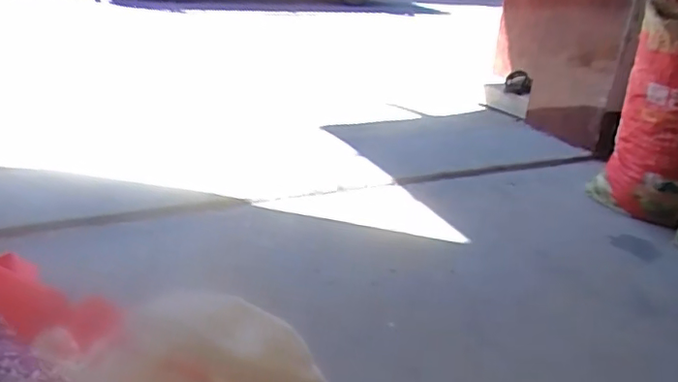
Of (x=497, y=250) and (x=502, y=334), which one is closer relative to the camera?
(x=502, y=334)

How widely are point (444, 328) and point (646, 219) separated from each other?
2.947 feet

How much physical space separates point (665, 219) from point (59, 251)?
168.1 cm

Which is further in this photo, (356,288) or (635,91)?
(635,91)

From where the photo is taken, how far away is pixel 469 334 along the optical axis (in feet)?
3.898

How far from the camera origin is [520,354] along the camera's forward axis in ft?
3.768

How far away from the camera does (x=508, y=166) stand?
2.130 metres

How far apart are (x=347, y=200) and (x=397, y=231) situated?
0.728 ft

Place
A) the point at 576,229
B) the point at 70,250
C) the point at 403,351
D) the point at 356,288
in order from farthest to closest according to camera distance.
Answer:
the point at 576,229
the point at 70,250
the point at 356,288
the point at 403,351

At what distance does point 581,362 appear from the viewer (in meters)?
1.136

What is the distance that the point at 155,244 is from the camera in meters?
1.475

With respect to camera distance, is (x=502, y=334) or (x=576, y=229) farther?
(x=576, y=229)

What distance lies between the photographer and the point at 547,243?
5.230ft

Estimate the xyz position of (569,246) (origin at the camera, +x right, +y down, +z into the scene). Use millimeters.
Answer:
(658, 160, 1591)

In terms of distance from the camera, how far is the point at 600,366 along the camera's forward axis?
1121mm

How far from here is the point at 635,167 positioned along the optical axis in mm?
1699

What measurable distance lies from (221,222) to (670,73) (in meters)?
1.314

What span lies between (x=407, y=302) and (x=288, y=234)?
1.350 feet

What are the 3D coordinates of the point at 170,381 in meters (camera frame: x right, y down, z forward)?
(-0.109, 0.124, 0.374)

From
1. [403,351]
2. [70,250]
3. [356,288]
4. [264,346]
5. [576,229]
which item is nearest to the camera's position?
[264,346]

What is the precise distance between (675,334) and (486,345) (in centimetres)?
41.9

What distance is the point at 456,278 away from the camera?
136.6cm

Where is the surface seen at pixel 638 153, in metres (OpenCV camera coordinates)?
(0.912, -0.113, 1.681)
